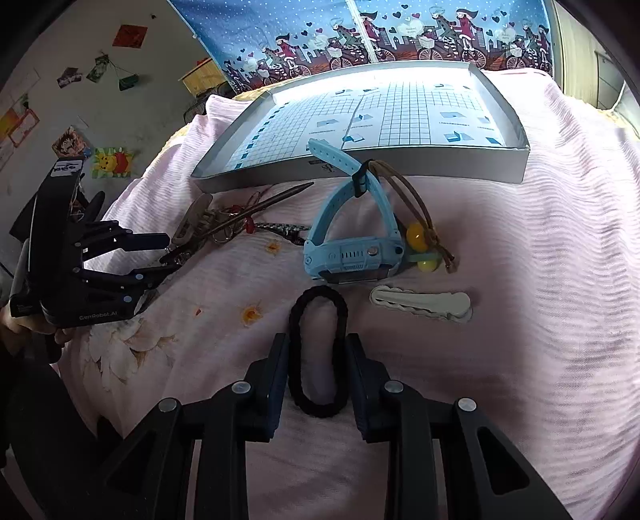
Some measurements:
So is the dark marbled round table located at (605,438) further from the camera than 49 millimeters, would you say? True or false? not in view
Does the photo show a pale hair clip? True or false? true
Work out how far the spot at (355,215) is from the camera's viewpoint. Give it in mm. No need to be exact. 171
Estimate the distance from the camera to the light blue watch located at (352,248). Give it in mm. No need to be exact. 121
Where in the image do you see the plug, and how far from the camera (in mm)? plug not visible
